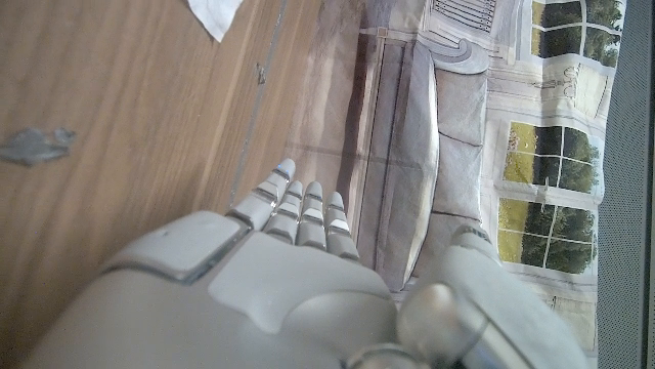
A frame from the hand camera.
* **point x=113, y=123 depth from viewpoint:** 11.3 cm
* **depth at point x=559, y=167:** 58.0 cm
* **point x=96, y=140 z distance from camera:** 10.7 cm
* **measured depth of point x=317, y=147:** 57.4 cm
